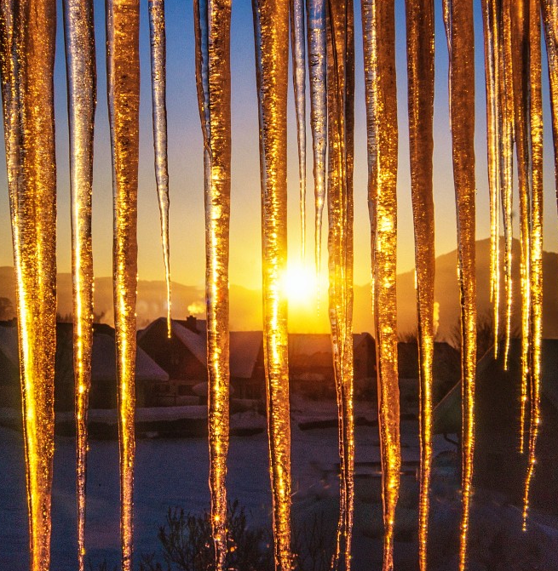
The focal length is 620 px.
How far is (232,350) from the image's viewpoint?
18.8m

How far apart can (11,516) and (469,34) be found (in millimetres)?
13810

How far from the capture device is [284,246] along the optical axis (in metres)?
0.85

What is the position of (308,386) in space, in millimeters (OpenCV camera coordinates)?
(911, 3104, 19189)

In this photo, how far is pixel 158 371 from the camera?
53.9ft

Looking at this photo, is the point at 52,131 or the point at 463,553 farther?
the point at 463,553

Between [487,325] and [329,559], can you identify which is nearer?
[329,559]

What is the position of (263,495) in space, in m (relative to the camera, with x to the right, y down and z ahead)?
(-0.39, 5.30, 15.80)

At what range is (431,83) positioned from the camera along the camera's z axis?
3.35 feet

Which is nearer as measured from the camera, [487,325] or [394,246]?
[394,246]

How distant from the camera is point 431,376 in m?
0.96

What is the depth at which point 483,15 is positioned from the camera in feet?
3.96

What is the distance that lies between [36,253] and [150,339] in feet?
57.0

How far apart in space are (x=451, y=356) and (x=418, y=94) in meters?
17.5

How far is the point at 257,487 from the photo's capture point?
16.3 metres

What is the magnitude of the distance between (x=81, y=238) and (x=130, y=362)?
0.17 m

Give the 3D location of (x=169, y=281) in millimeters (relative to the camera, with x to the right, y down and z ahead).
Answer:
(-141, -6, 800)

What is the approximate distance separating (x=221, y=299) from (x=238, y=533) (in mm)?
5602

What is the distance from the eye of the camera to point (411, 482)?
35.5ft

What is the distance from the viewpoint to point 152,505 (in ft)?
46.3

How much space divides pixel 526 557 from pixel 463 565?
9.02 meters

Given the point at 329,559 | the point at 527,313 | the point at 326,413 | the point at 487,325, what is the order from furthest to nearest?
the point at 326,413
the point at 487,325
the point at 329,559
the point at 527,313

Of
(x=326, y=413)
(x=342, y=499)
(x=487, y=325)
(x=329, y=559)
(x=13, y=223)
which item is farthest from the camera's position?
(x=326, y=413)
